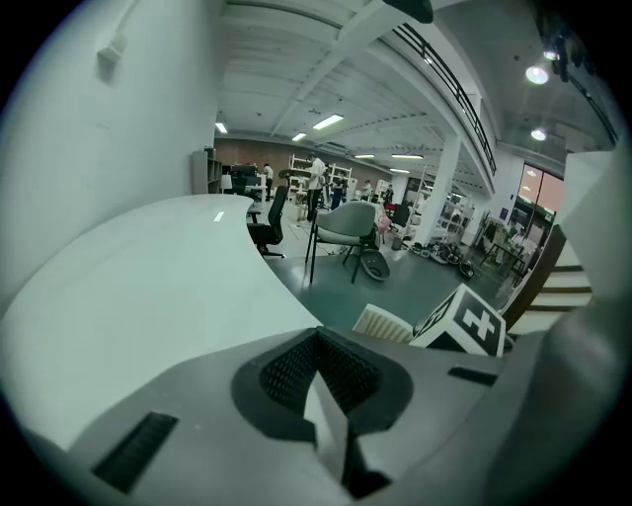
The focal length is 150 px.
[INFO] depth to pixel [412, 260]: 230.8 cm
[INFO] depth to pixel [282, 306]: 15.8 cm
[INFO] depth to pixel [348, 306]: 120.5 cm
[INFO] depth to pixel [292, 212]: 395.2 cm
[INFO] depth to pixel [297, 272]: 151.8 cm
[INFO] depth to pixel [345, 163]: 503.3 cm
